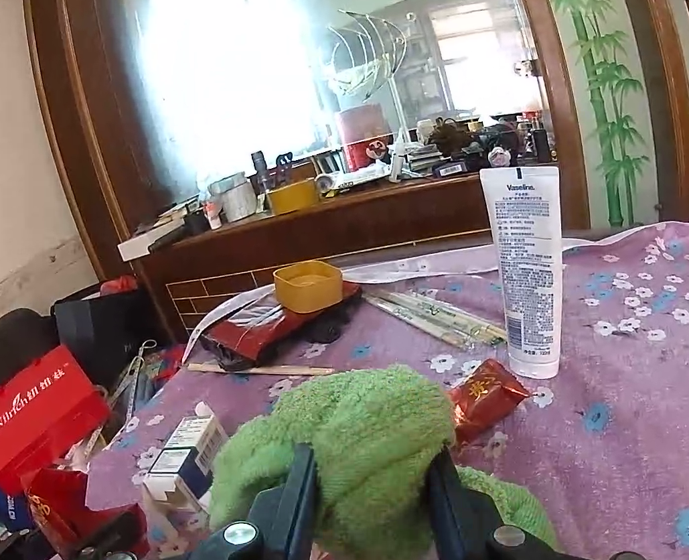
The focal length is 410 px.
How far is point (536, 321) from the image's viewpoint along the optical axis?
0.27m

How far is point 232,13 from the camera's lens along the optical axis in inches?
36.59

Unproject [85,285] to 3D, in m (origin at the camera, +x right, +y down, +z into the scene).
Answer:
(-1.078, -0.020, 1.472)

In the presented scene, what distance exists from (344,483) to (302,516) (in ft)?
0.06

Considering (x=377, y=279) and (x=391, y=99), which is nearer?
(x=377, y=279)

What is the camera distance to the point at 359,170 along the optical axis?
96.4 centimetres

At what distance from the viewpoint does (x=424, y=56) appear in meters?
0.82

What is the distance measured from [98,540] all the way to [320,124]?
38.74 inches

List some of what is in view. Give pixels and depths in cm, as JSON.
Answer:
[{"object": "yellow tub", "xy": [309, 286], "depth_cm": 42.5}, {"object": "bunched green cloth", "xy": [369, 449], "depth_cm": 9.8}, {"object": "small red packet", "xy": [487, 398], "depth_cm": 23.6}, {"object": "Vaseline tube", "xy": [526, 268], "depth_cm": 27.0}]

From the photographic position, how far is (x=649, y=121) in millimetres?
667

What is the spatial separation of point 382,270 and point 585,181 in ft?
1.48

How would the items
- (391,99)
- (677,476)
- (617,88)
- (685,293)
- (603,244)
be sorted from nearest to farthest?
(677,476) < (685,293) < (603,244) < (617,88) < (391,99)

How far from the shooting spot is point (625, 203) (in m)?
0.77

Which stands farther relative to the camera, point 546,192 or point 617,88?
point 617,88

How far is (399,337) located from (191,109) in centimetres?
107.5

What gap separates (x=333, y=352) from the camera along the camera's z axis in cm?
41.9

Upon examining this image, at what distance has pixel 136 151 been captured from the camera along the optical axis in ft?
4.01

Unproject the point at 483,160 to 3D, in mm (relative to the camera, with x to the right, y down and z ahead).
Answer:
(246, -224, 696)
